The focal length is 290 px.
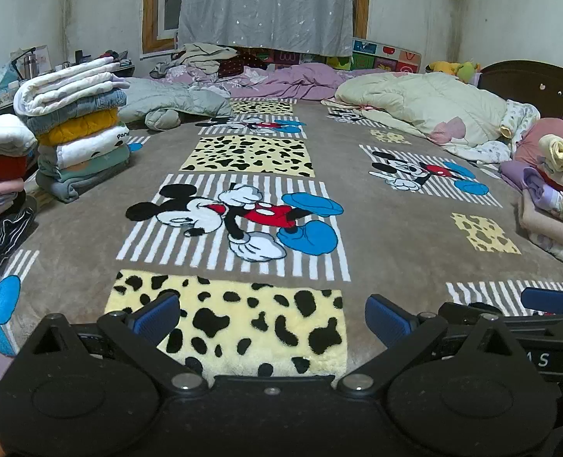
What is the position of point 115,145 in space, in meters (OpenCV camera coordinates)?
(-0.357, -0.181, 0.530)

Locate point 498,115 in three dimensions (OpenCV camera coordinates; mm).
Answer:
(956, -495, 927)

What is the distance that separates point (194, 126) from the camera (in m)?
0.915

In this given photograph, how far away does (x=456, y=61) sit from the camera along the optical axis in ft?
5.103

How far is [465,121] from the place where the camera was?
2.994ft

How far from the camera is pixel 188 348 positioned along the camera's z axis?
0.283 meters

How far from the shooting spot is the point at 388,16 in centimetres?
146.2

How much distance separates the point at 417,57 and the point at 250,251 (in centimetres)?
199.1

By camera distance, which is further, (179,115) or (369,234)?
(179,115)

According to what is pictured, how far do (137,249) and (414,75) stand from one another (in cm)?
138.4

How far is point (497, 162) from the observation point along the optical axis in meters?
0.847

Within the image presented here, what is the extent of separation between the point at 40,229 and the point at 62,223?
4.8 cm

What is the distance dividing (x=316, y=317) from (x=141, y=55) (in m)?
2.072

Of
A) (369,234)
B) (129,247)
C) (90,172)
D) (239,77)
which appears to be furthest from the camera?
(239,77)

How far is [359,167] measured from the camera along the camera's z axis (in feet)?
2.237

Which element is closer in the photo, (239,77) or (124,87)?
(124,87)

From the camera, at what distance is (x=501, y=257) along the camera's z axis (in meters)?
0.421

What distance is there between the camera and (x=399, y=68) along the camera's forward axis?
5.441 feet

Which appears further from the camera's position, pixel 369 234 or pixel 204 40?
pixel 204 40

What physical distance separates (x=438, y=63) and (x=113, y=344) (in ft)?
6.996

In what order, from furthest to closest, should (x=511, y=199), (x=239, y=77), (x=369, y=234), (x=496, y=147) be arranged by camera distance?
1. (x=239, y=77)
2. (x=496, y=147)
3. (x=511, y=199)
4. (x=369, y=234)

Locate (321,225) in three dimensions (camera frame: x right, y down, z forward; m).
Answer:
(0.065, -0.005, 0.466)

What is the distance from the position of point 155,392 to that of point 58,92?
557mm
